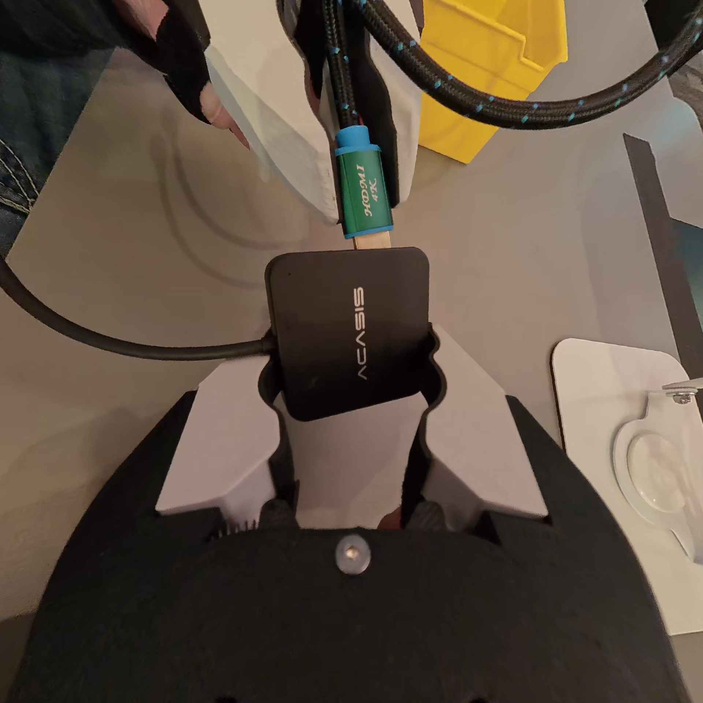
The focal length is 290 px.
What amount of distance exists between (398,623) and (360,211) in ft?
0.343

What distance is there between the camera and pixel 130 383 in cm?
18.0

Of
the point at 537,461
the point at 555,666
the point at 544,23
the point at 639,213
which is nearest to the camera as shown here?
the point at 555,666

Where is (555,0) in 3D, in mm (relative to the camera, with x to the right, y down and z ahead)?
(166, -285, 239)

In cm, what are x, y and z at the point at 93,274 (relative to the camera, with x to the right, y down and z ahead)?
(-16.7, -5.0, 19.1)

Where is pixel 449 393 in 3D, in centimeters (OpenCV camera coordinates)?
(3.0, 1.3, 9.0)

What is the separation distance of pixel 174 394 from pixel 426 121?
1.022ft

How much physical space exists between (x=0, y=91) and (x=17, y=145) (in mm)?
39

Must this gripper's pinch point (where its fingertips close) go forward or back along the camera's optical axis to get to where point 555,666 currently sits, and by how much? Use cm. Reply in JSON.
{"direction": "back", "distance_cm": 11.4}

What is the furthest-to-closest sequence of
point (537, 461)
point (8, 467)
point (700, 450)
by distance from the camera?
1. point (700, 450)
2. point (8, 467)
3. point (537, 461)

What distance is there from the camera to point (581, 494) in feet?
0.207

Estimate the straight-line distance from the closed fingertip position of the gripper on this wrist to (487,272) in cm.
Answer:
18.8

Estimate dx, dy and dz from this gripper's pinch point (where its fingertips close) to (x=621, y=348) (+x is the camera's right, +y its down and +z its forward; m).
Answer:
(0.264, 0.011, 0.136)

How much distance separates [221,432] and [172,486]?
1.6cm

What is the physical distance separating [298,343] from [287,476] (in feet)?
0.141

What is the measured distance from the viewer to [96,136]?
217 millimetres

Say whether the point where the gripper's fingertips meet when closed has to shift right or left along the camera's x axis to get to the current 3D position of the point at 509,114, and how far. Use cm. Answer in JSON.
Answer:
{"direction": "right", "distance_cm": 4.7}

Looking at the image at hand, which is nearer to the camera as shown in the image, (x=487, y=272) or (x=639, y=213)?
(x=487, y=272)

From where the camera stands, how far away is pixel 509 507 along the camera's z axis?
0.061 meters

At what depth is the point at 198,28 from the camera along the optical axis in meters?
0.080

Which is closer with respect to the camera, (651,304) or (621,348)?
(621,348)

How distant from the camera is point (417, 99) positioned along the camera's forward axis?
10.2 cm

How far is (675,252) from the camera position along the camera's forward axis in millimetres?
362

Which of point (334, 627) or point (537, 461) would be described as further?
point (537, 461)

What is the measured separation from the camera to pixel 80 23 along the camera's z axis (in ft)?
0.523

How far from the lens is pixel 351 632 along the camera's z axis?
4.1cm

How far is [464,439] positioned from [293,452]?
142mm
